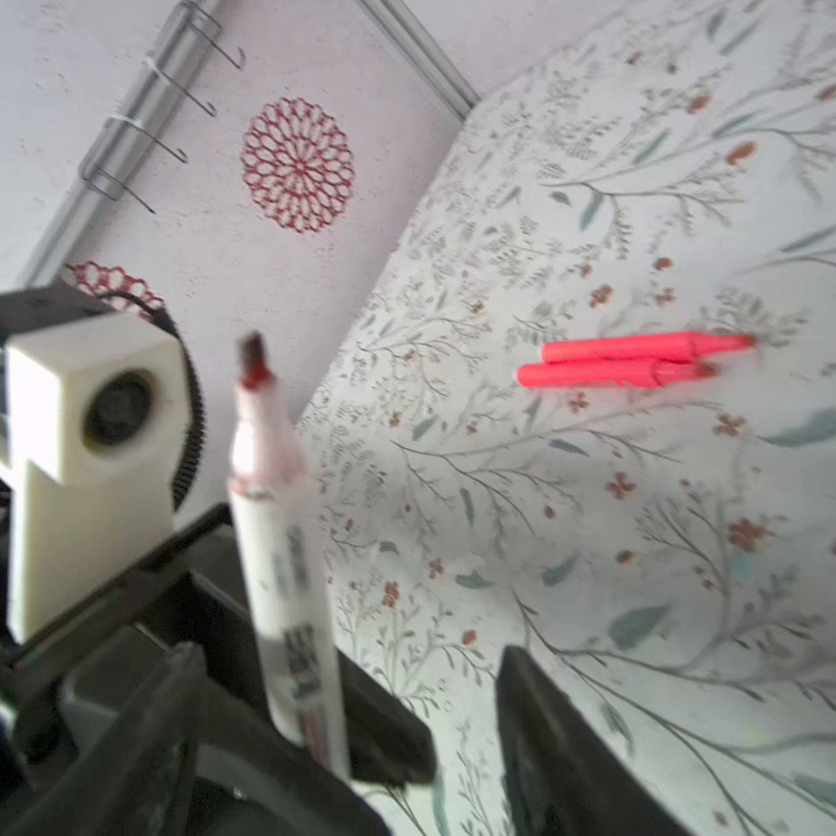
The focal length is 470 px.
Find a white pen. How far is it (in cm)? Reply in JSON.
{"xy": [273, 494], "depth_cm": 7.4}
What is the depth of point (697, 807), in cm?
17.0
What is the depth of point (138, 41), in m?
0.584
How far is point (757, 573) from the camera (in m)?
0.187
